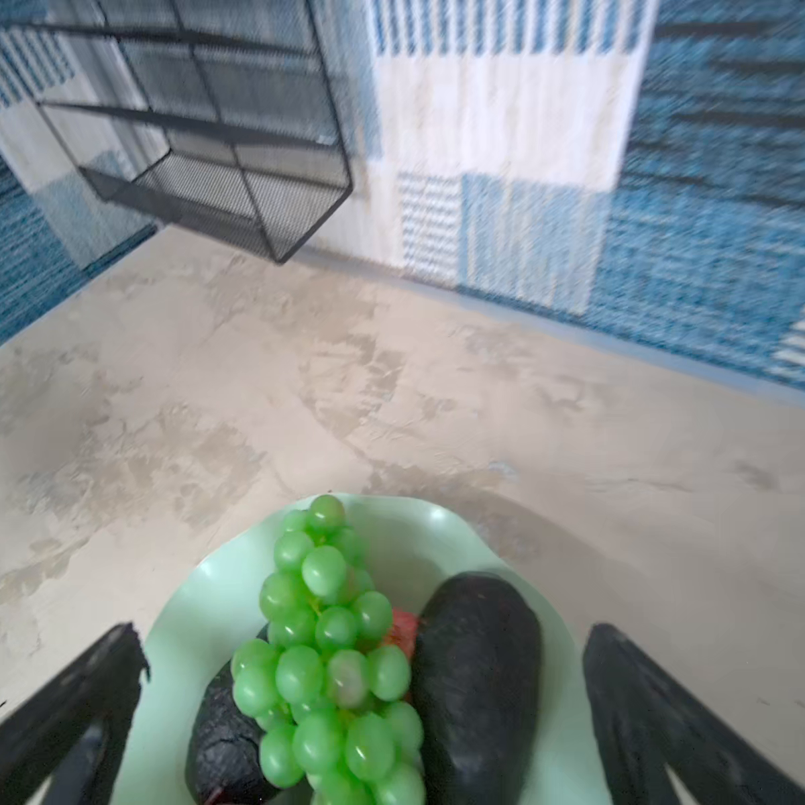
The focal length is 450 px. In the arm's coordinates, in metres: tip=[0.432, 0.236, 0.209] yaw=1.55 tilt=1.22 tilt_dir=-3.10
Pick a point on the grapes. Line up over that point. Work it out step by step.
Grapes: at (325, 669)
Spot straight below the gripper: (410, 742)
Error right in the image ≈ -0.030 m
Error up in the image ≈ 0.021 m
Image right, in the arm's axes = (cos(yaw), sin(yaw)) = (cos(1.55), sin(1.55)) = (0.021, 1.000)
Image up, in the arm's axes = (-sin(yaw), cos(yaw)) = (-1.000, 0.021)
Move = error right * image right + error up * image up = -0.030 * (0.021, 1.000) + 0.021 * (-1.000, 0.021) = (-0.022, -0.030) m
Target = tip + move = (0.432, 0.236) + (-0.022, -0.030) = (0.410, 0.206) m
Length of the move = sqrt((-0.022)^2 + (-0.030)^2) = 0.037 m
Already lined up (within 0.02 m)? 0.037 >= 0.02, so no
